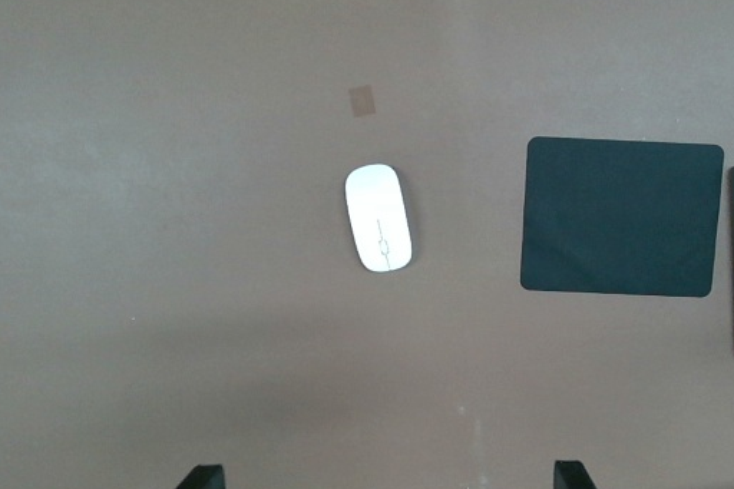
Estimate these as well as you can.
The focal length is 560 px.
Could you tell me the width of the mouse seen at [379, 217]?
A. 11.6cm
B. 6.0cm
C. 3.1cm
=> B
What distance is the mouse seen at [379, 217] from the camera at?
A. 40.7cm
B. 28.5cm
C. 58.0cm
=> C
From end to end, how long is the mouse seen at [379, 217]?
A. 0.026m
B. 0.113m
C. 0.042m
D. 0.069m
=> B
